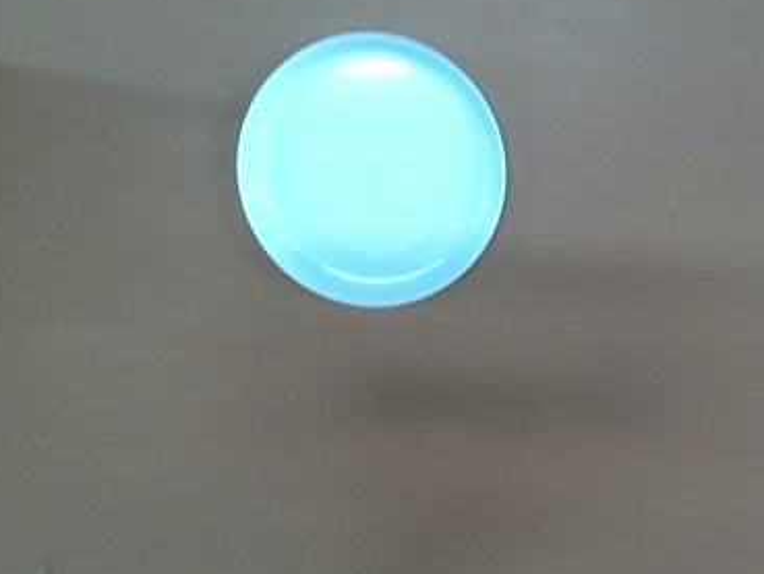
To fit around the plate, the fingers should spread 7 inches.
